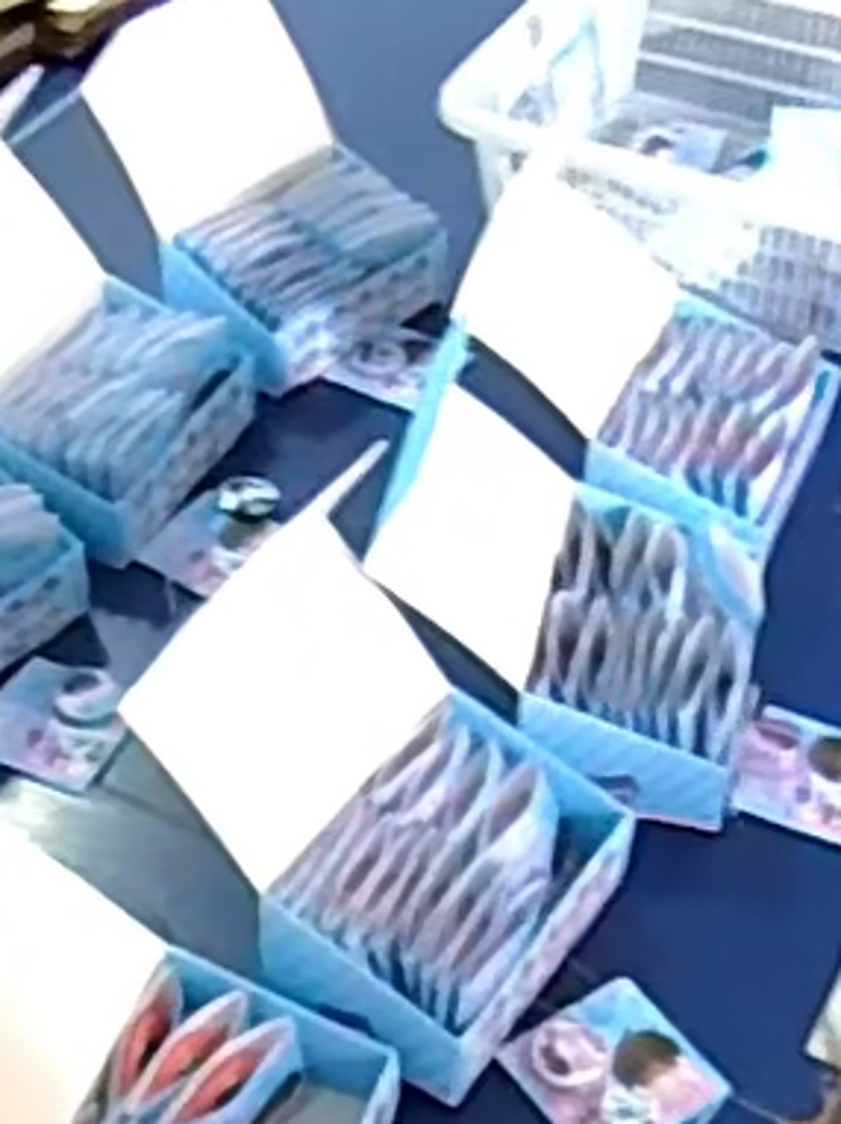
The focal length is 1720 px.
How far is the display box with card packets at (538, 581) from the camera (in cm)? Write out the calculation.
Edges: (451, 332), (719, 827)
Real span ≈ 26.3 cm
Span in the image = sqrt((719 - 451)^2 + (827 - 332)^2) = 563 px
Depth = focal length * real span / span in the image = 1720 * 26.3 / 563 = 80.3 cm
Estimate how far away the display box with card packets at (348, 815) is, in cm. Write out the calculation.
Edges: (232, 574), (522, 1018)
Real span ≈ 22.1 cm
Span in the image = sqrt((522 - 232)^2 + (1018 - 574)^2) = 530 px
Depth = focal length * real span / span in the image = 1720 * 22.1 / 530 = 71.7 cm
